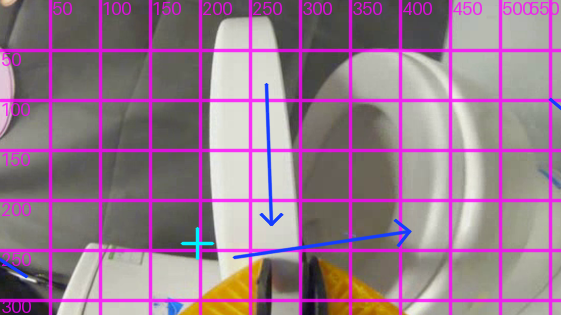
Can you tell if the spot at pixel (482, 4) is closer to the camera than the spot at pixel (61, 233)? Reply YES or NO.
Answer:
YES.
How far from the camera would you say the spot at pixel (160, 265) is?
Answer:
492 mm.
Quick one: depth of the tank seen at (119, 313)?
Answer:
359 mm.
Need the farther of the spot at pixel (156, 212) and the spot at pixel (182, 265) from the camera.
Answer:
The spot at pixel (156, 212).
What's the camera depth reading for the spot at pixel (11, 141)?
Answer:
579 mm.
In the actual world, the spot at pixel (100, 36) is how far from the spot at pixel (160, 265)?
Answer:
526 mm.
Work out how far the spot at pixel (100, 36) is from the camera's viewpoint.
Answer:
581 mm.
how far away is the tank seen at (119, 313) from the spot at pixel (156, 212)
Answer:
361 mm.
